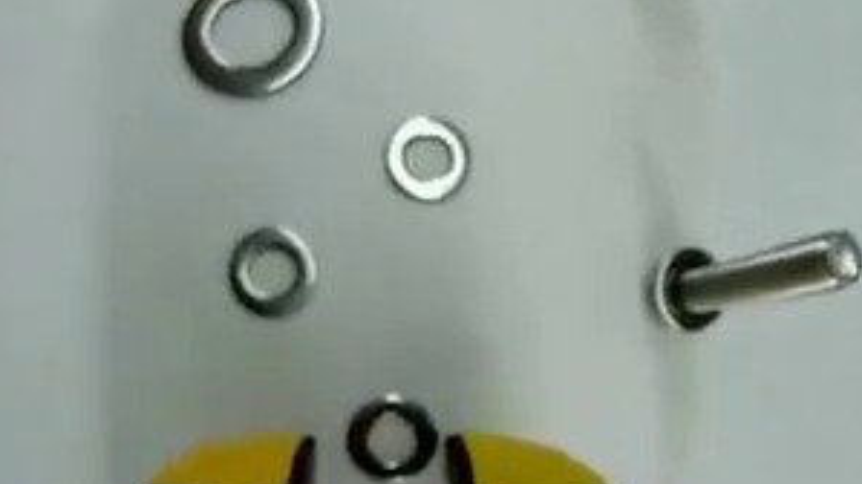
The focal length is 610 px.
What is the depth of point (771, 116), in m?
0.139
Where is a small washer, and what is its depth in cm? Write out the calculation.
Location: (425, 128)
Edges: (428, 116), (428, 200)
Span in the image = 200 - 116 = 84 px
True span ≈ 1.9 cm
Depth = focal length * true span / span in the image = 610 * 1.9 / 84 = 13.8 cm
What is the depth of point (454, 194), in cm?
13.6
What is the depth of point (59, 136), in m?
0.143
